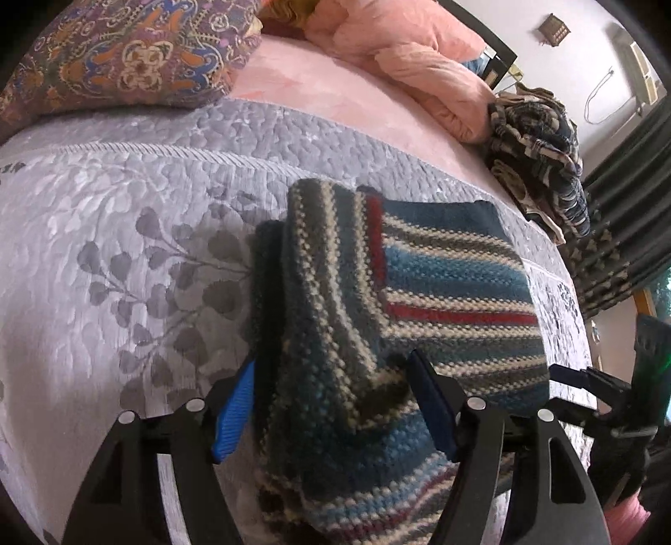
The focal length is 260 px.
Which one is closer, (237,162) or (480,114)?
(237,162)

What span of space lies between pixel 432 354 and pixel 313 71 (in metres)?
0.580

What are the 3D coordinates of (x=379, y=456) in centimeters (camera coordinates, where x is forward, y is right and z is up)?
(8.7, 1.8, -7.0)

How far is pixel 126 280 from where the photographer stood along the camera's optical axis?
136 millimetres

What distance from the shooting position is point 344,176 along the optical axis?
0.267 meters

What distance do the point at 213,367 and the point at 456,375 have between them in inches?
5.69

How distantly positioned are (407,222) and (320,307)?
0.096 metres

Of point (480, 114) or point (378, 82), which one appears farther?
point (378, 82)

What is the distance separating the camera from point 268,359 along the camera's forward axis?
147 mm

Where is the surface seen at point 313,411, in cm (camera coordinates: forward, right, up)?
(9.7, -0.8, -5.2)

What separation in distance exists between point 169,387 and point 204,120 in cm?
27.3

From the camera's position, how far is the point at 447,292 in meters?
0.151

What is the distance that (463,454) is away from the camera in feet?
0.185

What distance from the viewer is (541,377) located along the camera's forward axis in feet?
0.438

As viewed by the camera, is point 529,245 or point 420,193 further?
point 529,245

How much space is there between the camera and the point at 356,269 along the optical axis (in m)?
0.137

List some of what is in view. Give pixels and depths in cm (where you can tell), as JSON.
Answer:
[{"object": "grey quilted bedspread", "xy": [125, 218], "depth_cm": 14.9}, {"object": "striped knitted sweater", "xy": [419, 302], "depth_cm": 14.3}, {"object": "patterned pillow", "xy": [125, 55]}, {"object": "pink duvet", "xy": [419, 55]}]

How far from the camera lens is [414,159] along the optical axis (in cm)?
37.1
